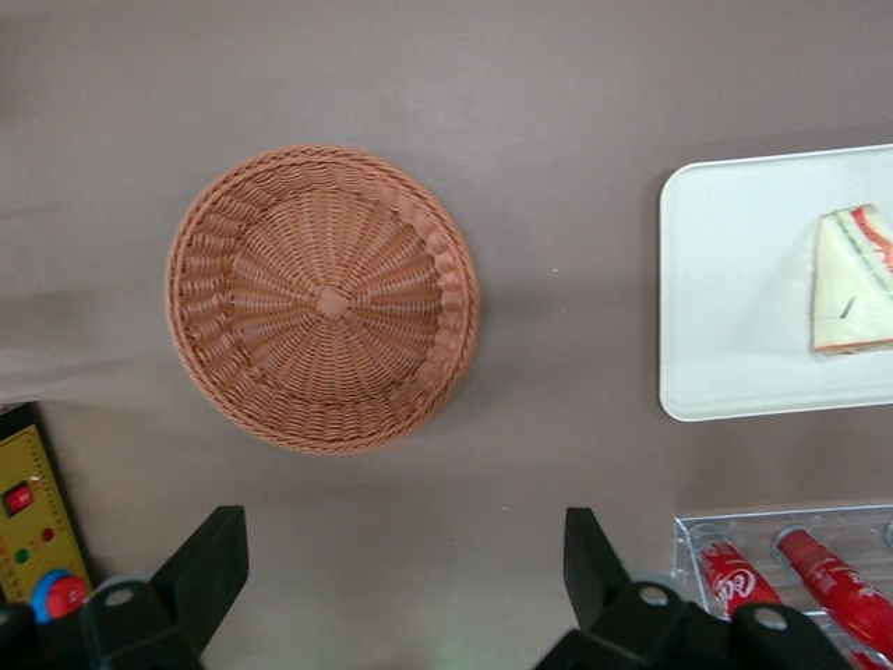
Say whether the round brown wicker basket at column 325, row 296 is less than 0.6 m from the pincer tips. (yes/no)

yes

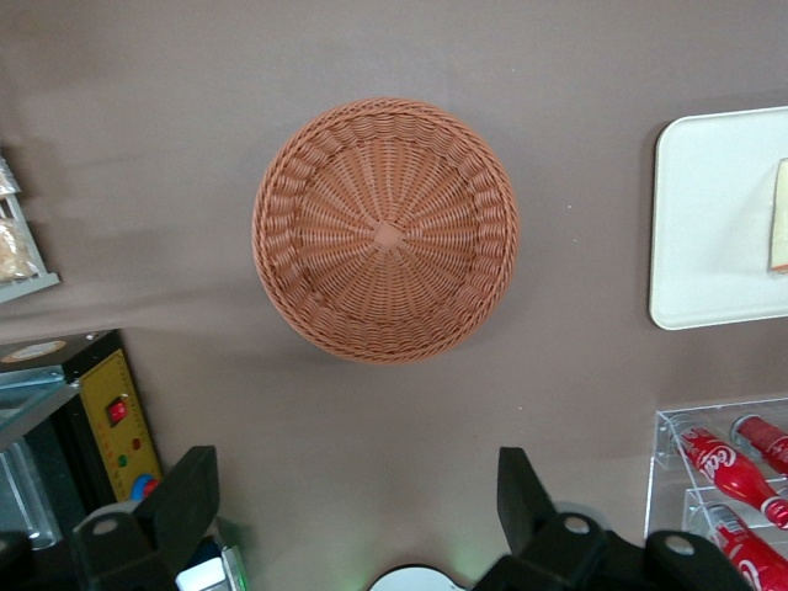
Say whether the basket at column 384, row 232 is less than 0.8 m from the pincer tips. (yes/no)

yes

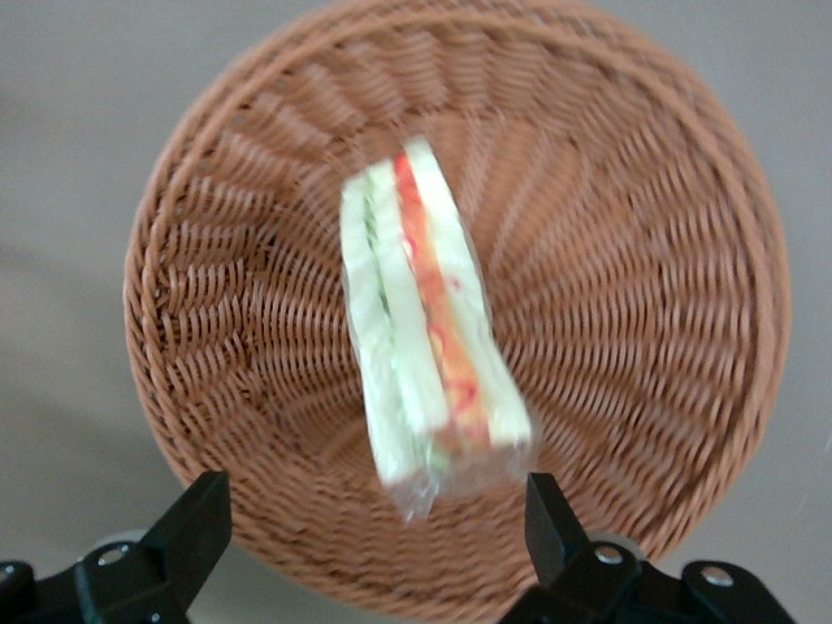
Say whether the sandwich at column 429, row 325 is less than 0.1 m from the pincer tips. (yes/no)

yes

